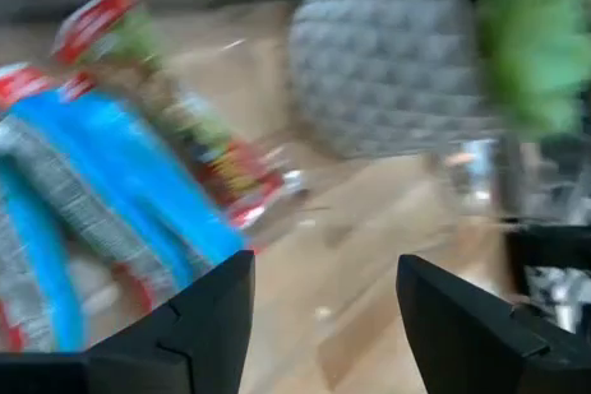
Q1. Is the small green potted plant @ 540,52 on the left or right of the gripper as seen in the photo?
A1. From what I can see, right.

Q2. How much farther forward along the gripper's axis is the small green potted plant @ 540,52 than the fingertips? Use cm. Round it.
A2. Something like 11 centimeters.

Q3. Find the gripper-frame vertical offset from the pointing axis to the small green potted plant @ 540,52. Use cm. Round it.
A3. Move the gripper 6 centimeters up.

